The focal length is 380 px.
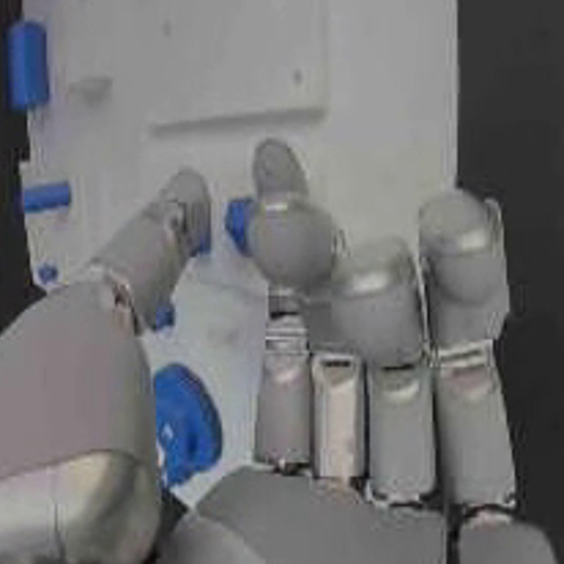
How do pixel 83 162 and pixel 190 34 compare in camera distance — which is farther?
pixel 83 162

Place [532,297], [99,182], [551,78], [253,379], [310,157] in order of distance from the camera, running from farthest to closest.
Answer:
[99,182] > [253,379] > [310,157] > [532,297] > [551,78]

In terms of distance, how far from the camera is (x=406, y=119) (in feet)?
0.414

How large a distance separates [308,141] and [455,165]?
0.059 m

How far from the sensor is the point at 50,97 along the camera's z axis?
26.5cm

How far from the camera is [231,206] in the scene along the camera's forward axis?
145 mm

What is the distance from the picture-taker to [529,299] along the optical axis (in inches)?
4.67

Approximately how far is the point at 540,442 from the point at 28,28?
15.93 inches

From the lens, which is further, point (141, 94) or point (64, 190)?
point (64, 190)

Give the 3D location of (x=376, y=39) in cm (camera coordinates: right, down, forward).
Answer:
(3.7, -7.3, 12.5)

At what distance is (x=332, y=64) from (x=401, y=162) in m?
0.042

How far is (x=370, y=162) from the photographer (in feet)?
0.448

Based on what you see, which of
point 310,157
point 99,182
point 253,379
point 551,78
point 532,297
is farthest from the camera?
point 99,182

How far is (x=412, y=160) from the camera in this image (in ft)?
0.422

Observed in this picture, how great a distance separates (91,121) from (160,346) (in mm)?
140

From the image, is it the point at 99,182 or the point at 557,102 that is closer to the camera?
the point at 557,102

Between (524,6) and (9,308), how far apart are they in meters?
0.653

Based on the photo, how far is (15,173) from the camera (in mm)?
366

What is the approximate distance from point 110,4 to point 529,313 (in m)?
0.265

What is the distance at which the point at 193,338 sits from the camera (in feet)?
0.693

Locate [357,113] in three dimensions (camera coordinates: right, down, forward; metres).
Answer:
(0.030, -0.052, 0.135)

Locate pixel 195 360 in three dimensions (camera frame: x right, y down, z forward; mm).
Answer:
(-51, 38, 215)

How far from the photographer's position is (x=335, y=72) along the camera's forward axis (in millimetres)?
136
